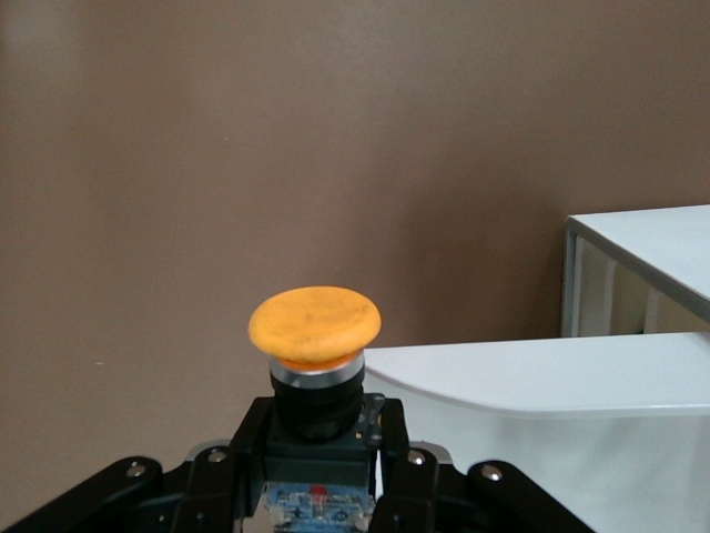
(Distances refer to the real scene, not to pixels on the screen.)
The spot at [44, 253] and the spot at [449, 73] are 463 mm apart.
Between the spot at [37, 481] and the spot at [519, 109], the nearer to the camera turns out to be the spot at [519, 109].
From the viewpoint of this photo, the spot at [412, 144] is 396 mm away.
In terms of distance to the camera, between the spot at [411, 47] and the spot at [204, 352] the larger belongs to the spot at [204, 352].
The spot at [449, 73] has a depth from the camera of 372 mm.
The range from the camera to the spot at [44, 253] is 470 mm.
